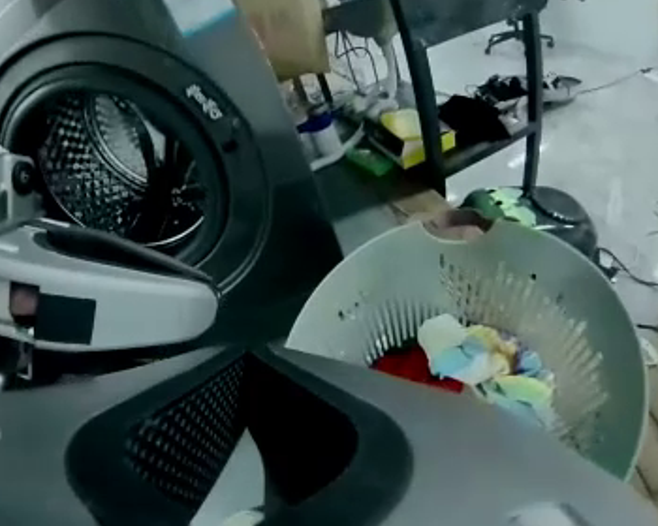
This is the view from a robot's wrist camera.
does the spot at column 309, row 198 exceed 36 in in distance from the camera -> No.
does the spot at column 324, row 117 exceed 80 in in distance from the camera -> No.
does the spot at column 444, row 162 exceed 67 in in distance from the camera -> No.
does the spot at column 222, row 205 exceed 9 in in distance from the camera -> Yes.
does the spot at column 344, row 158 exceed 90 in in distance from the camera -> No.
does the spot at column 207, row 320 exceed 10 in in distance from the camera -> No.
